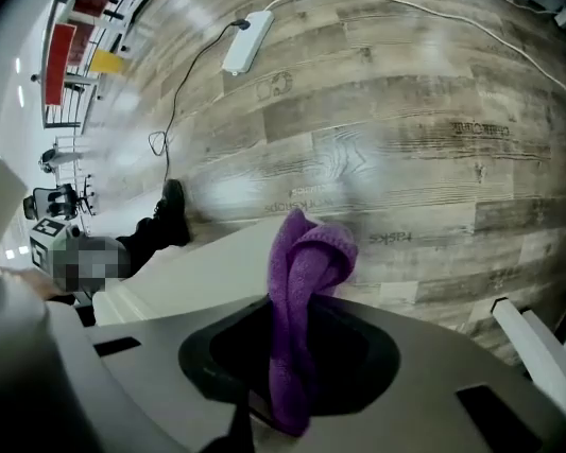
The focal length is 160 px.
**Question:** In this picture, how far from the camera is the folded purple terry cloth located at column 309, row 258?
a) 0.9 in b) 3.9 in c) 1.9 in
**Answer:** b)

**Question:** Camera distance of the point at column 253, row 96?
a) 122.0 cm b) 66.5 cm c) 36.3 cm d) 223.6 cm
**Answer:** c)

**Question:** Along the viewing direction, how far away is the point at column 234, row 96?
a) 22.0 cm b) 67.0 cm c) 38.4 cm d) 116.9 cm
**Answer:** c)

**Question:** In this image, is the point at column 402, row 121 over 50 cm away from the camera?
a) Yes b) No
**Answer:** b)

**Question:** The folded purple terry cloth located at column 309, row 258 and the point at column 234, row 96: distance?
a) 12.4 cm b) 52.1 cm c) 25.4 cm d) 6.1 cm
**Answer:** b)

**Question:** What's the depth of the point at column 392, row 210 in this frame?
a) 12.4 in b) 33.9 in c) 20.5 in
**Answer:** a)

